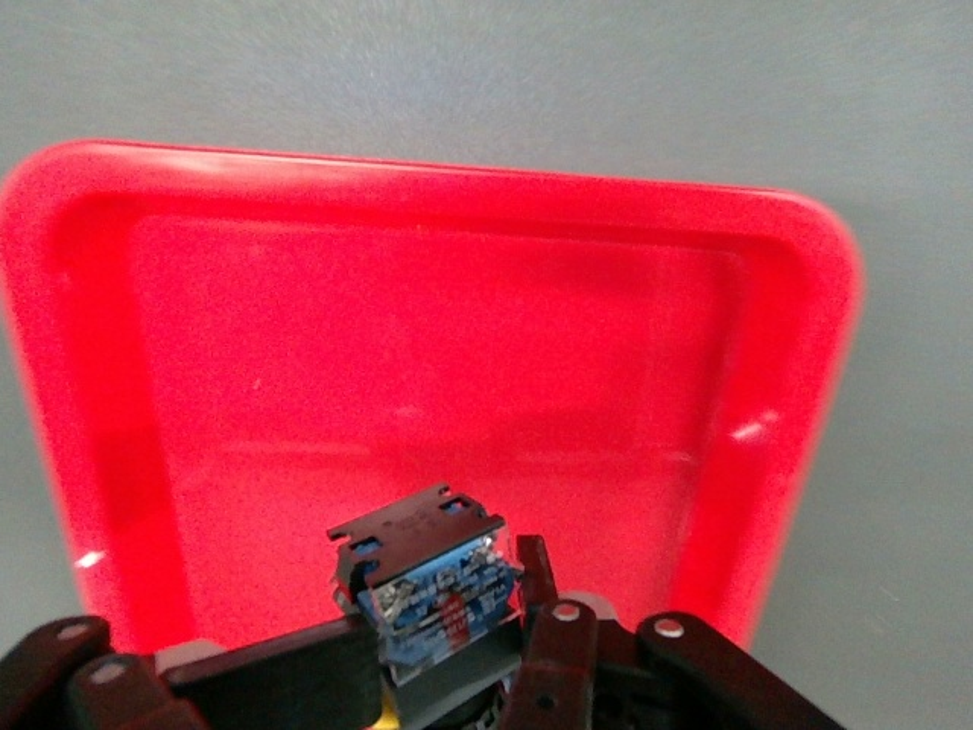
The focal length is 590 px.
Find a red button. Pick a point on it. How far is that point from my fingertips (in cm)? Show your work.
Where the fingertips would meet: at (454, 594), depth ≈ 16.4 cm
Red button: at (455, 618), depth ≈ 13.0 cm
Ahead = object depth - fingertip depth = 13.0 - 16.4 = -3.4 cm
Right of the fingertips ≈ 0.2 cm
Down from the fingertips ≈ -0.8 cm
Straight-line distance = √(ahead² + right² + down²) = √((-3.4)² + 0.2² + (-0.8)²) = 3.5 cm
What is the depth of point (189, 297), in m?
0.202
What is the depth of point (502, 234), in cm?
20.0
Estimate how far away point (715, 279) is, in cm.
21.0
